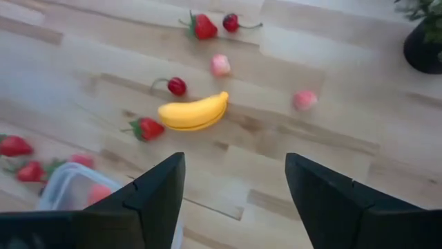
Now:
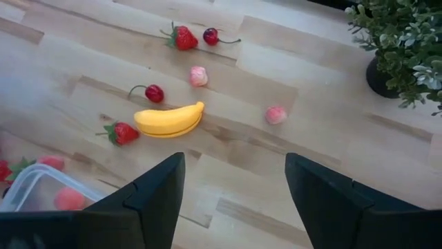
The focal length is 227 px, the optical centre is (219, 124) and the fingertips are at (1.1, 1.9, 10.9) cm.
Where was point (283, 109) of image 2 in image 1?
[312, 94]
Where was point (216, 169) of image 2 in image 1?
[245, 160]
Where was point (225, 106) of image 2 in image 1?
[250, 95]
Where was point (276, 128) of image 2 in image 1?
[306, 114]
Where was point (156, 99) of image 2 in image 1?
[179, 92]
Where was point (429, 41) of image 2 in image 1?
out of view
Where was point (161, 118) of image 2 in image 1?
[185, 111]
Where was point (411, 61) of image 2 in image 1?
out of view
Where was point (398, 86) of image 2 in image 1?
out of view
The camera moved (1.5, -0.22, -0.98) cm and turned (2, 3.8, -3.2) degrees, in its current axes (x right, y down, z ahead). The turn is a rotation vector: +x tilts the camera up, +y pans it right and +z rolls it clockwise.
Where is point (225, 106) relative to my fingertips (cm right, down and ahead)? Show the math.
Match in image 1: (250, 95)
Lens distortion: small
With the camera's turn undone = (250, 95) rotated by (-2, -3.8, 3.2) degrees = (236, 105)
Shift in x = 236 - 225 = 11 px
Pixels from centre = 236 - 219 = 17 px
Depth = (focal length * move right - pixels from centre * move ahead) / shift = (227 * 1.5 - 17 * (-0.98)) / 11 = (340.5 - (-16.66)) / 11 = 357.16 / 11 = 32.5 cm
Right of the camera = (x - centre x) * depth / focal length = (225 - 219) * 32.5 / 227 = 0.9 cm
Down from the camera = (y - centre y) * depth / focal length = (106 - 124) * 32.5 / 227 = -2.6 cm
From the fingertips = (right, down, depth) - fingertips = (0.9, -2.6, 32.5) - (1.1, 1.9, 10.9) = (-0.2, -4.5, 21.6) cm
Would closing now pinch that exact spot? no
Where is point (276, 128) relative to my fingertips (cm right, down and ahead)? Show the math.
Match in image 1: (306, 114)
Lens distortion: small
With the camera's turn undone = (306, 114) rotated by (-2, -3.8, 3.2) degrees = (289, 126)
Shift in x = 289 - 276 = 13 px
Pixels from centre = 289 - 219 = 70 px
Depth = (focal length * move right - pixels from centre * move ahead) / shift = (227 * 1.5 - 70 * (-0.98)) / 13 = (340.5 - (-68.6)) / 13 = 409.1 / 13 = 31.5 cm
Right of the camera = (x - centre x) * depth / focal length = (276 - 219) * 31.5 / 227 = 7.9 cm
Down from the camera = (y - centre y) * depth / focal length = (128 - 124) * 31.5 / 227 = 0.6 cm
From the fingertips = (right, down, depth) - fingertips = (7.9, 0.6, 31.5) - (1.1, 1.9, 10.9) = (6.8, -1.3, 20.6) cm
Would closing now pinch that exact spot? no
